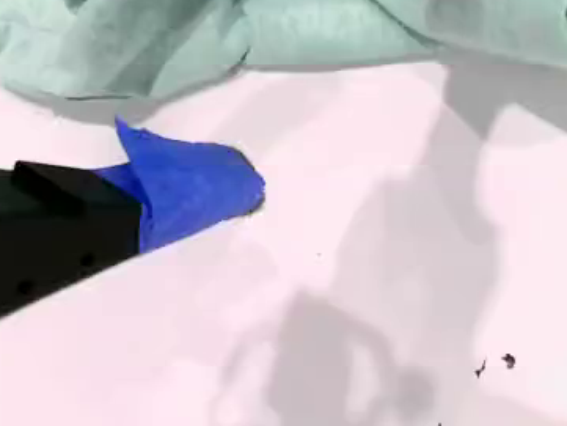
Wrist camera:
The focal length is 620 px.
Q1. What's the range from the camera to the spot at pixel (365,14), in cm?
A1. 15 centimetres

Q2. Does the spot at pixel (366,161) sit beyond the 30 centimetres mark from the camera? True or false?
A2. False

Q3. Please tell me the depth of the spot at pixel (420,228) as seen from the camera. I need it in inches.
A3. 6 inches

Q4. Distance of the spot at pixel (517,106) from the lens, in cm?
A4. 14 centimetres

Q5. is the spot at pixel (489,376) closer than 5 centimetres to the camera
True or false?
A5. False

